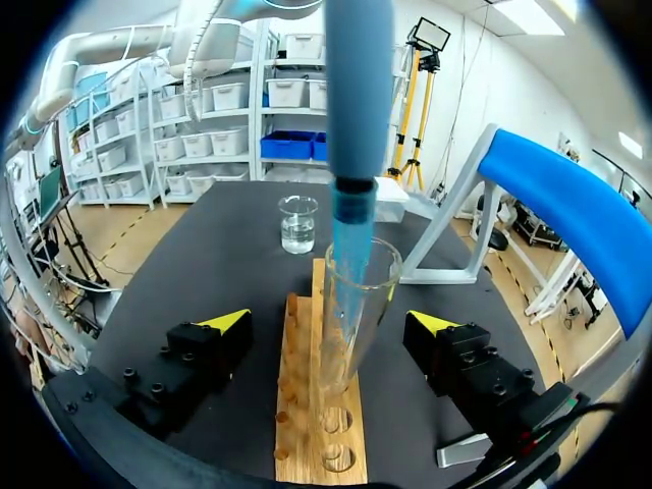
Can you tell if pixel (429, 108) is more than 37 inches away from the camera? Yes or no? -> yes
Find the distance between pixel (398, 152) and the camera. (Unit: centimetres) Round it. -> around 155 centimetres
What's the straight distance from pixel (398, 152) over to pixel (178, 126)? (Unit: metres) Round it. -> around 2.38 metres
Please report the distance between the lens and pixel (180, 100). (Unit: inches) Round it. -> around 52 inches
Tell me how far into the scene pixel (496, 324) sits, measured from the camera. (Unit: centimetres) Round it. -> around 26 centimetres
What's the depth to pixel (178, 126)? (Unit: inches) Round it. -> around 70 inches
